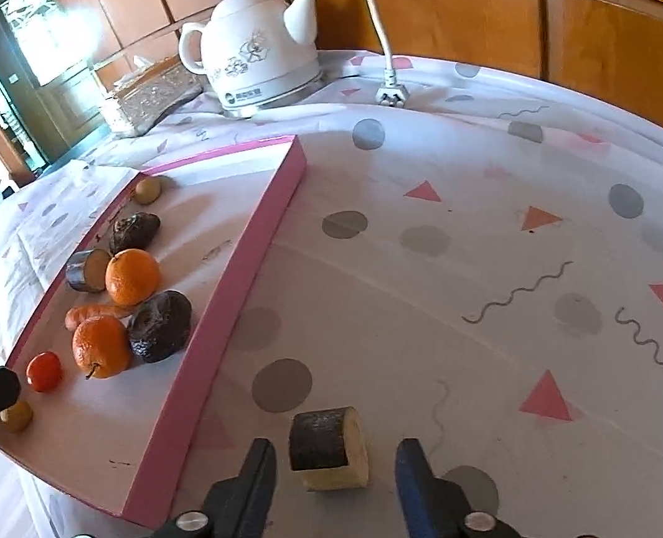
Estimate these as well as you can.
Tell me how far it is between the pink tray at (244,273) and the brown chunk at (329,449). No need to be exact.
130mm
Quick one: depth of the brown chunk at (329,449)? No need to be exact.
125mm
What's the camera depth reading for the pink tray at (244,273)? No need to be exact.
227mm
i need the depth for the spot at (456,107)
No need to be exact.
370mm
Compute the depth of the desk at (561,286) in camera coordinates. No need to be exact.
197mm
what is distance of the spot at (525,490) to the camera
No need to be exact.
126mm
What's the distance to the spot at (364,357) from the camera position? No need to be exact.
188mm
